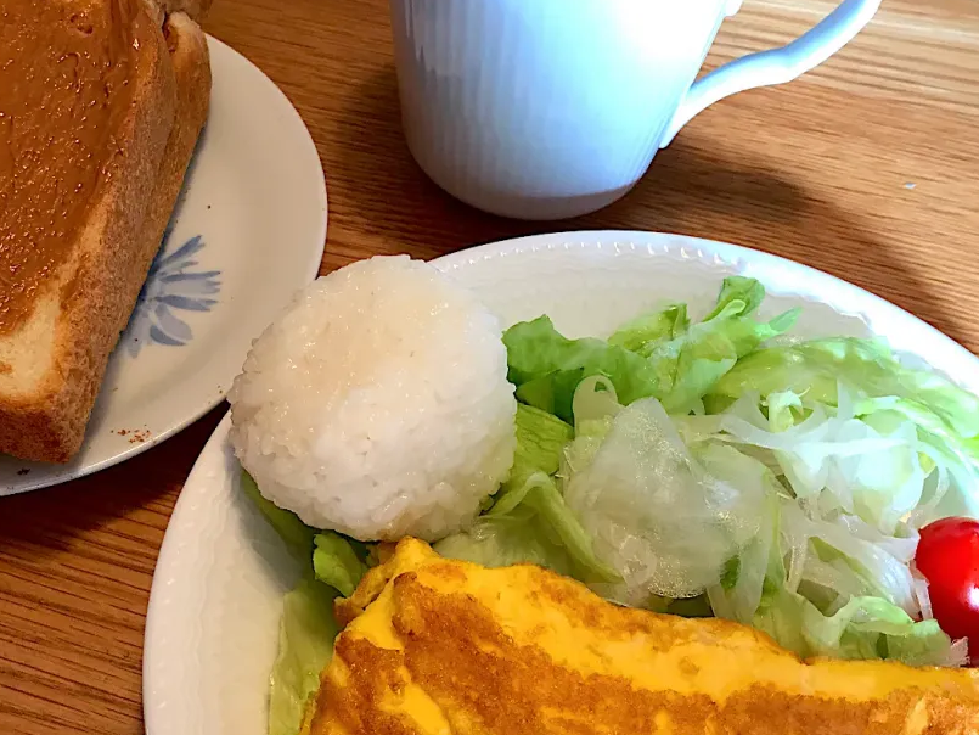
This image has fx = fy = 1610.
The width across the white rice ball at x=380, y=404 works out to 5.3 centimeters.
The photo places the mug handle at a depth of 35.4 centimeters.
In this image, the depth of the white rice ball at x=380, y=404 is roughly 29.0 centimeters.
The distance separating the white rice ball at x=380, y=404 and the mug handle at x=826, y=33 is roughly 14.0 centimeters.
